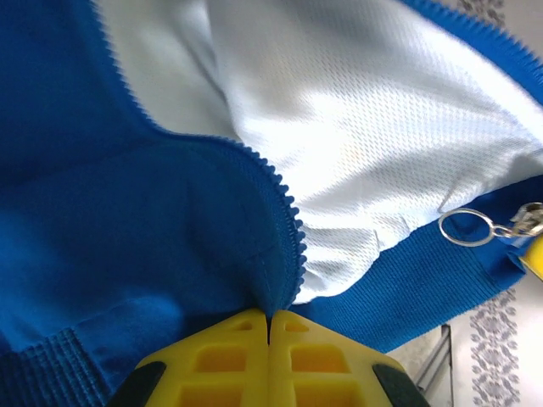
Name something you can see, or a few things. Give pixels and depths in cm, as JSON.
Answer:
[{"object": "zipper slider", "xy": [528, 220], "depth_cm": 13.3}, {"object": "jacket", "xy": [127, 212], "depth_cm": 9.5}]

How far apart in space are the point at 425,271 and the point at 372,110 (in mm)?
84

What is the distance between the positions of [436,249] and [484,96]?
7.1cm

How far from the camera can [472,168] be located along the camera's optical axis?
0.13 meters

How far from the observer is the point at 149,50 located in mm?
149

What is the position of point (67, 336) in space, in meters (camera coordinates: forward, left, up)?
(0.091, 0.055, -0.036)

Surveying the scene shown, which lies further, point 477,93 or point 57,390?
point 477,93

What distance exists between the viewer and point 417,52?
122mm

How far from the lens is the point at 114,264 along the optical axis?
0.308 ft

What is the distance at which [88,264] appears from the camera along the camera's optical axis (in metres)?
0.09

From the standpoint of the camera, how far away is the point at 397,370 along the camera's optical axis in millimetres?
62

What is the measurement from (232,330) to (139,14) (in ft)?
0.46

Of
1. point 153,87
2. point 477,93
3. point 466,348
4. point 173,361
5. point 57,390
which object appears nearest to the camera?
point 173,361

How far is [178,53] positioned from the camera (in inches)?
6.19

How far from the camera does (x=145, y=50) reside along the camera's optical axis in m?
0.15

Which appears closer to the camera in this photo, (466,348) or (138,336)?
(138,336)

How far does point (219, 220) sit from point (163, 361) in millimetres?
40

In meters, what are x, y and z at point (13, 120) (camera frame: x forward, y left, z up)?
(0.105, 0.080, 0.027)
